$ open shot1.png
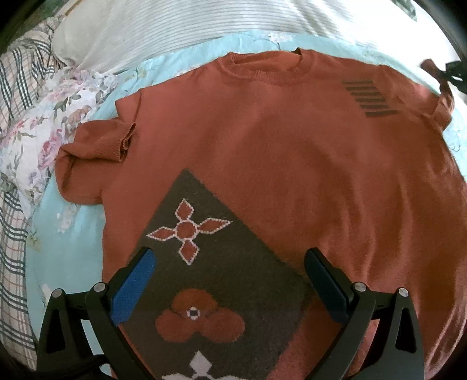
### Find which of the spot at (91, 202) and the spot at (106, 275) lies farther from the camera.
The spot at (91, 202).

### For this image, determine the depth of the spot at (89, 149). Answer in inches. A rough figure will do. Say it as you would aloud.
Eight inches.

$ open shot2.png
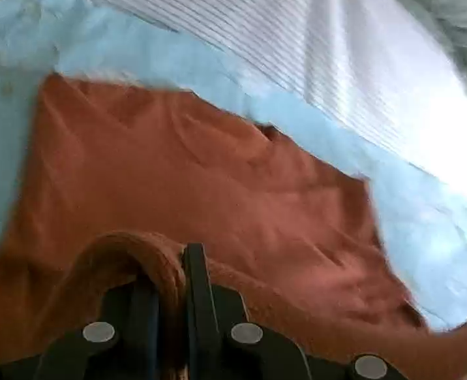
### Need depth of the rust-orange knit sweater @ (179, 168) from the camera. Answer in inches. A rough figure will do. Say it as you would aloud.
Sixteen inches.

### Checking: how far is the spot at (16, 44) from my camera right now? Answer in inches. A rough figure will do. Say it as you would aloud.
Fifteen inches.

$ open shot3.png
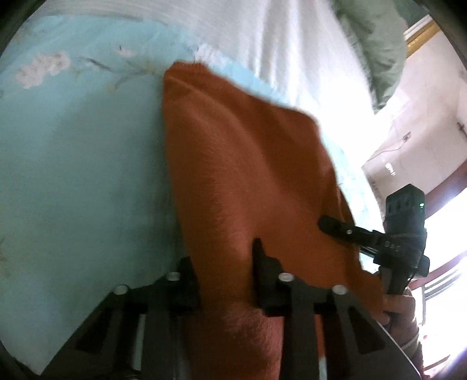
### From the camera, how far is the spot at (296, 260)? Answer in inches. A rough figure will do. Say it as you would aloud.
Six inches.

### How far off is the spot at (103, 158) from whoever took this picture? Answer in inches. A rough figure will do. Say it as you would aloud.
Four inches.

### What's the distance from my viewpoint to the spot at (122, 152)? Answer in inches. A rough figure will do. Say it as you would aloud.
Five inches.

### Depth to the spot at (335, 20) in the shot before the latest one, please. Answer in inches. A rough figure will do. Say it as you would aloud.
Twenty-four inches.

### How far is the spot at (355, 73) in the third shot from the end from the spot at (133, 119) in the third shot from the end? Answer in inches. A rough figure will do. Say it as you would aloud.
Fifteen inches.

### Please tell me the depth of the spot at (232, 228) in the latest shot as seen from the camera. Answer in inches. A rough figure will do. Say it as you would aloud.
Four inches.

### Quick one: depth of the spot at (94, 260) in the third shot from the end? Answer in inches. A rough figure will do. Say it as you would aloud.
Six inches.

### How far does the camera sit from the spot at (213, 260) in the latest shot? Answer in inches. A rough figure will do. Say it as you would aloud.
Three inches.

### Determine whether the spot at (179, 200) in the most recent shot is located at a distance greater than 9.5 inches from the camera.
No.

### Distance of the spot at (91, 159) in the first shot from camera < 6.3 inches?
No.

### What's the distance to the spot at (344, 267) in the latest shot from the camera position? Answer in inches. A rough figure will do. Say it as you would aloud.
Six inches.

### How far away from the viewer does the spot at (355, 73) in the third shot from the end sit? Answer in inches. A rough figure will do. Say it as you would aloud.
Eight inches.

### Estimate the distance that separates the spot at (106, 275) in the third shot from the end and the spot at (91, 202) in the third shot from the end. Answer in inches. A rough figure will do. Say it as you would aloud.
Five inches.

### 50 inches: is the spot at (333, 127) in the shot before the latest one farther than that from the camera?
No.

